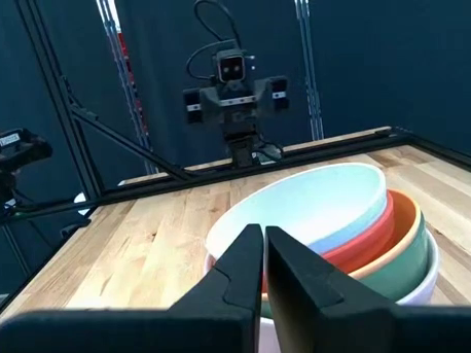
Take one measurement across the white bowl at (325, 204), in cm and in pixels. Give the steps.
Actual size: about 13.7 cm
Opposite edges: (206, 241), (386, 193)
Size in pixels = sqrt((386 - 206)^2 + (241 - 193)^2) = 186 px
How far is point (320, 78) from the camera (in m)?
1.611
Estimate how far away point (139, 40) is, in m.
1.654
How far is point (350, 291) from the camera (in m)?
0.064
